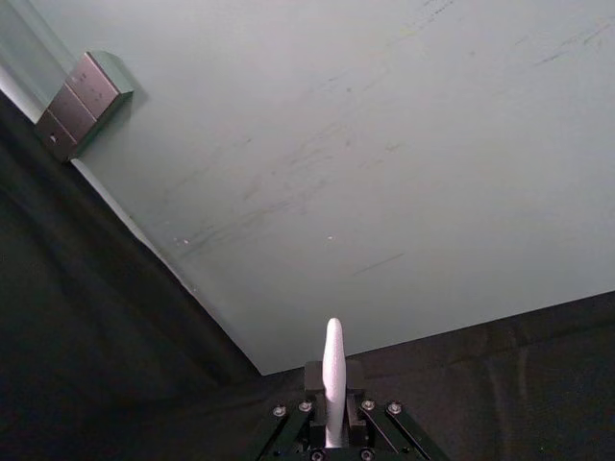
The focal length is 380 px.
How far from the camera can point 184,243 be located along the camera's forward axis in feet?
2.874

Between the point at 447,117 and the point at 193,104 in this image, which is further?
the point at 193,104

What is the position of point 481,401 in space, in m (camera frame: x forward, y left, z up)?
(0.293, -0.137, -0.133)

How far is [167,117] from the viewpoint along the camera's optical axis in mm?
723

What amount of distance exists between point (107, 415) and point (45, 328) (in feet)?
0.730

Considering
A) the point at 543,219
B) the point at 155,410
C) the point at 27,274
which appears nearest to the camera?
the point at 543,219

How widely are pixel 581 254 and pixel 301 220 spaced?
0.476 metres

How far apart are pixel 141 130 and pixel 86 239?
0.947 ft

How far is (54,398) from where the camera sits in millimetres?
780

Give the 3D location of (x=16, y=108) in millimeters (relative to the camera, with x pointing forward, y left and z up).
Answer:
(793, 614, 261)

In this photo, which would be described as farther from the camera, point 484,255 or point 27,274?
point 27,274

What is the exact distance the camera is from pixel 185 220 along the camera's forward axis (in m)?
0.840

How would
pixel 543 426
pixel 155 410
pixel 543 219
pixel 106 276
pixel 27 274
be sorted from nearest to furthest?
pixel 543 426, pixel 543 219, pixel 155 410, pixel 27 274, pixel 106 276

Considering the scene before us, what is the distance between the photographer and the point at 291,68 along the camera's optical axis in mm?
605

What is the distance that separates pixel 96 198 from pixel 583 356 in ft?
2.990

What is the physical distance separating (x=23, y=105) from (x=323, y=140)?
0.656 m

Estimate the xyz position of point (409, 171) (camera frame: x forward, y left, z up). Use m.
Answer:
(0.625, -0.170, 0.099)

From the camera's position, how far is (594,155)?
53.0cm

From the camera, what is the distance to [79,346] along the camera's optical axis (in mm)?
819

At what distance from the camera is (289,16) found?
1.863ft

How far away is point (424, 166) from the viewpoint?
613 mm

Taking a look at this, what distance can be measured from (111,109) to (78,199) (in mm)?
236

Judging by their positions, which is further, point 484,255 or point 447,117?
point 484,255
